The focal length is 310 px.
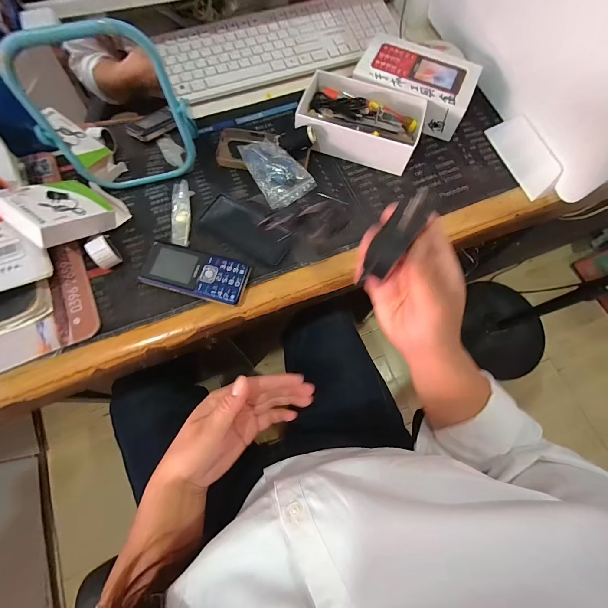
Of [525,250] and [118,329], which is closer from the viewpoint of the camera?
[118,329]

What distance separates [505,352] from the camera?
45.27 inches

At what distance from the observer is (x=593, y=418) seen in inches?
47.49

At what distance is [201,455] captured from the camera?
10.88 inches

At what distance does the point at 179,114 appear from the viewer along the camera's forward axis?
0.366m

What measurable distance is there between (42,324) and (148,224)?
0.172 metres

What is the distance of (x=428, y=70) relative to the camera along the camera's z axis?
447 millimetres

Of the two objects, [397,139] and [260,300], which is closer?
[260,300]

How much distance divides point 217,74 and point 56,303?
16.19 inches

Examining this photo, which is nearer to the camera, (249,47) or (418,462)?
(418,462)

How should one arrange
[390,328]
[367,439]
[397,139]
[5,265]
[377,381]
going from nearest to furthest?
[390,328] < [5,265] < [397,139] < [367,439] < [377,381]

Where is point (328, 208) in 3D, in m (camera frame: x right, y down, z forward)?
(0.034, -0.134, 0.430)

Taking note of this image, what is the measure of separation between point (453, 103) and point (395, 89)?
84mm

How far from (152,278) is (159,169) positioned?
0.185 m

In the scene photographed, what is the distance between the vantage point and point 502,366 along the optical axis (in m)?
1.157

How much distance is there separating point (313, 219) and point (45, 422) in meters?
1.133

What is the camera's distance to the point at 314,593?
19.2 cm

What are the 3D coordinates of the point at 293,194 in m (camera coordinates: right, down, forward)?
(-0.015, -0.152, 0.427)

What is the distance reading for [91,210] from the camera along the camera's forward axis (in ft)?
1.214

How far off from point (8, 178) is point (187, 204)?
234 mm

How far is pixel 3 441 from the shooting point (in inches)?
34.27

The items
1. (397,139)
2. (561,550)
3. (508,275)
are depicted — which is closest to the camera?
(561,550)

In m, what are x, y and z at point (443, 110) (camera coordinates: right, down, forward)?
(0.201, -0.279, 0.442)
